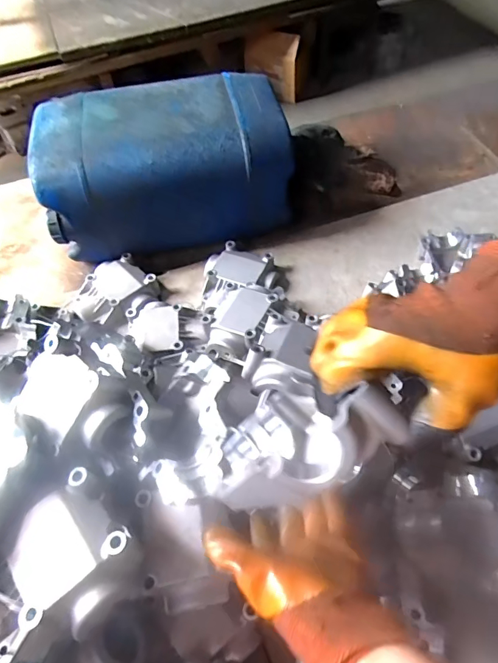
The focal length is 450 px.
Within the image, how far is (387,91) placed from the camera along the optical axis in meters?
2.02

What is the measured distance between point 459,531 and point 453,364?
0.40m

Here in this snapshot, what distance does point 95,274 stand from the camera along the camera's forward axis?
0.82 metres

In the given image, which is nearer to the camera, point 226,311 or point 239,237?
point 226,311

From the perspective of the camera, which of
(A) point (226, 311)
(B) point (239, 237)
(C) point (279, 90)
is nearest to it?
(A) point (226, 311)

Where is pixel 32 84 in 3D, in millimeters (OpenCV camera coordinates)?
(-741, -847, 1535)

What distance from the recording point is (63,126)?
772 millimetres

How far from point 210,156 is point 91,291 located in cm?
31.9

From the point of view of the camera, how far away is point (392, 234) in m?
0.90

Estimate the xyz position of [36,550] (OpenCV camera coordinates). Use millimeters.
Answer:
(-189, 195, 398)

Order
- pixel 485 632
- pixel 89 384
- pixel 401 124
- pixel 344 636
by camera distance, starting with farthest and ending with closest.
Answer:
pixel 401 124
pixel 485 632
pixel 89 384
pixel 344 636

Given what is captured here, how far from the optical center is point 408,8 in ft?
6.33

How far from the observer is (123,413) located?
458 mm

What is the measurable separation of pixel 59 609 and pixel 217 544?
5.57 inches

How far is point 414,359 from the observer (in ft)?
0.82

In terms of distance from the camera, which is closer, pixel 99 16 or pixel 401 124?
pixel 401 124

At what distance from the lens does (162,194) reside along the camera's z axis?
2.565 feet

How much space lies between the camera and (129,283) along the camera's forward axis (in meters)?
0.81

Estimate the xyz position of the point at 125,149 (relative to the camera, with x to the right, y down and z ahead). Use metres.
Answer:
(-0.204, -0.300, 0.738)

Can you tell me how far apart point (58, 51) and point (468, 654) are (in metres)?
1.87

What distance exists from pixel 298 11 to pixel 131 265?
4.533ft

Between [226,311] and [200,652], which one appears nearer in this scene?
[200,652]

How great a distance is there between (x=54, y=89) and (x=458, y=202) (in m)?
1.41
